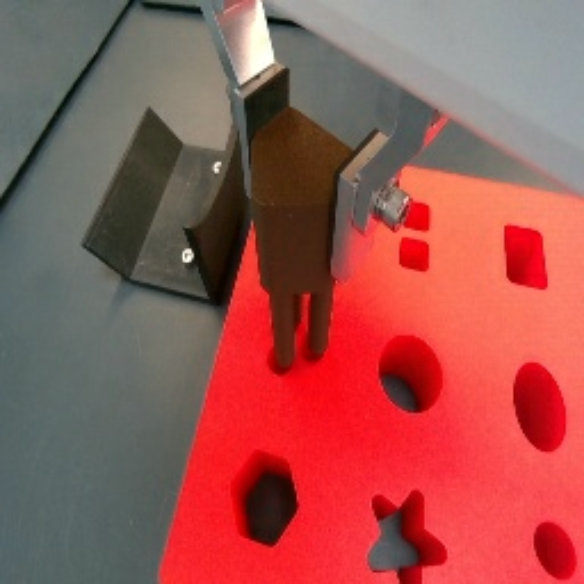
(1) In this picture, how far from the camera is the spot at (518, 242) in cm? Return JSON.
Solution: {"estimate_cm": 24.3}
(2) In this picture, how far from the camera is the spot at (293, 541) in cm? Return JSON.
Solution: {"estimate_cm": 17.2}
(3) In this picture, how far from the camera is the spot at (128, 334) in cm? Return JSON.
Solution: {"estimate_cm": 27.6}
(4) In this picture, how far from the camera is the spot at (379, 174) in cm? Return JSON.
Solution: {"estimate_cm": 11.0}
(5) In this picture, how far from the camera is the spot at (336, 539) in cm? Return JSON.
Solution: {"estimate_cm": 17.2}
